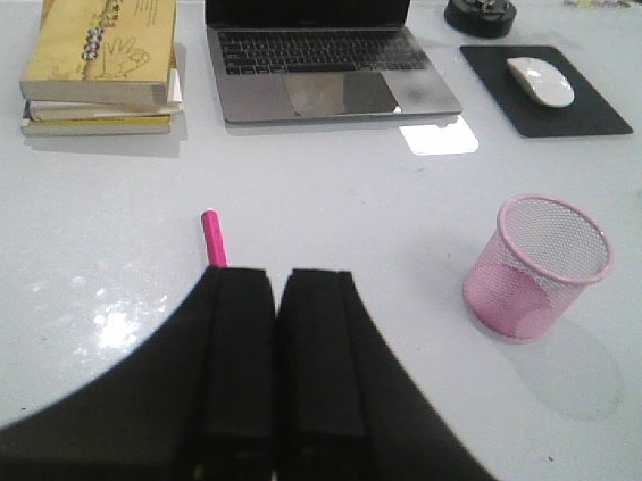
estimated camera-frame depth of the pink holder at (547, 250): 49 cm
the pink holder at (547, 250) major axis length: 12 cm
